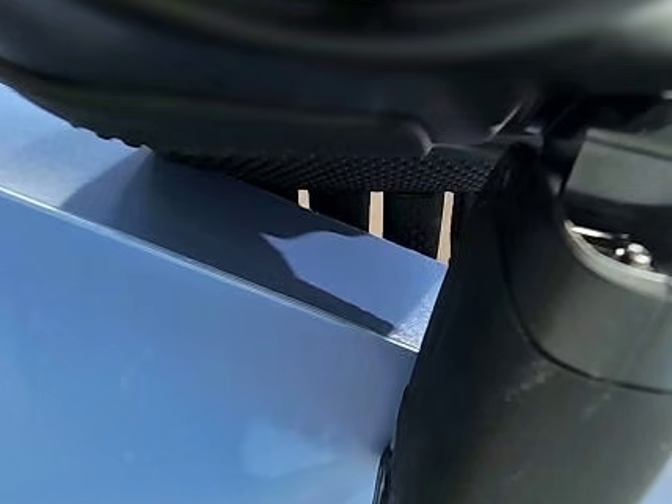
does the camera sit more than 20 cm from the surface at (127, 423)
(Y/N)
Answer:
N
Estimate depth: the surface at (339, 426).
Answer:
~9.8 cm
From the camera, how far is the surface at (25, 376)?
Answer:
~9.6 cm
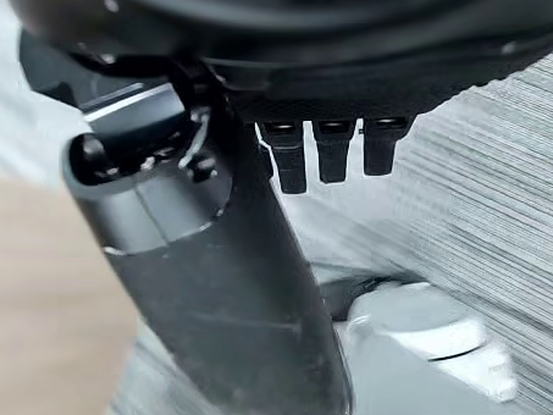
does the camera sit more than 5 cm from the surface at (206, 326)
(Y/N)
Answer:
Y
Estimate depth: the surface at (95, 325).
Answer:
~49.9 cm
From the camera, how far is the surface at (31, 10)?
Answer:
~5.0 cm
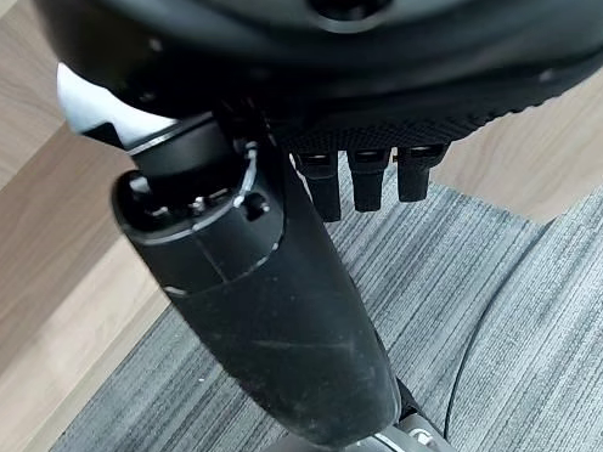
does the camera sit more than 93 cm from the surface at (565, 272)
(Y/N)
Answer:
N
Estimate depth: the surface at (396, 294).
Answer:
~55.9 cm
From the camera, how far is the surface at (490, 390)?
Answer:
~49.7 cm
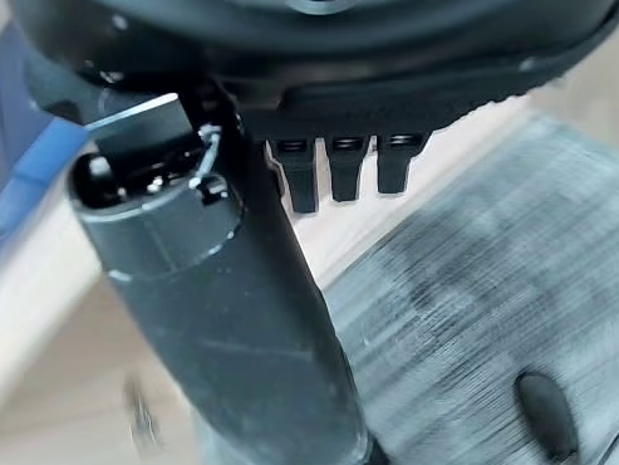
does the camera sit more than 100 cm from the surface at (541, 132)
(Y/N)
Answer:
N
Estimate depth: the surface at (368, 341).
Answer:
~65.5 cm
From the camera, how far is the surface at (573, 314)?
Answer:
~53.4 cm
